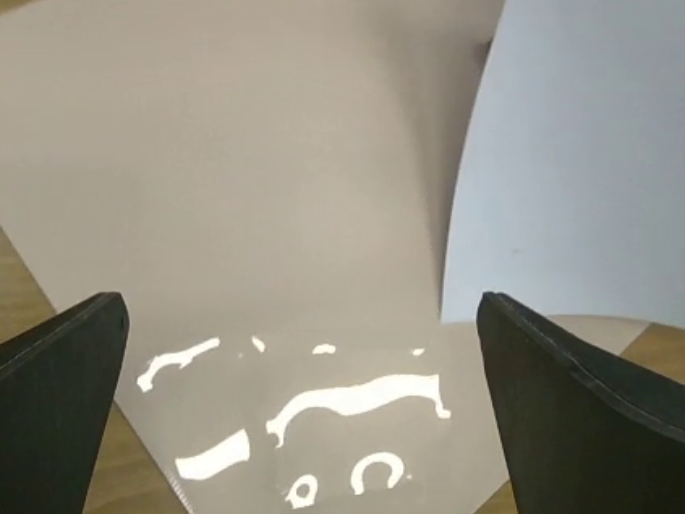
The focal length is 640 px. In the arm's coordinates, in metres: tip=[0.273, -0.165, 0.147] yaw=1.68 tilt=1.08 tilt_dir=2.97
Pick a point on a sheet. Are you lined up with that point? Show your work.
Sheet: pixel (651, 172)
Going straight down, the gripper lands at: (168, 313)
Error right in the picture ≈ 0.203 m
Error up in the picture ≈ 0.064 m
Picture right, in the arm's axes = (cos(yaw), sin(yaw)) = (cos(1.68), sin(1.68)) = (-0.109, 0.994)
Picture up, in the arm's axes = (-sin(yaw), cos(yaw)) = (-0.994, -0.109)
Move = error right × picture right + error up × picture up = 0.203 × (-0.109, 0.994) + 0.064 × (-0.994, -0.109) = (-0.086, 0.195) m
New position = tip + move = (0.273, -0.165) + (-0.086, 0.195) = (0.187, 0.030) m
Distance to move = √((-0.086)² + 0.195²) = 0.213 m
Lined up (within 0.02 m)? 0.213 ≥ 0.02, so no
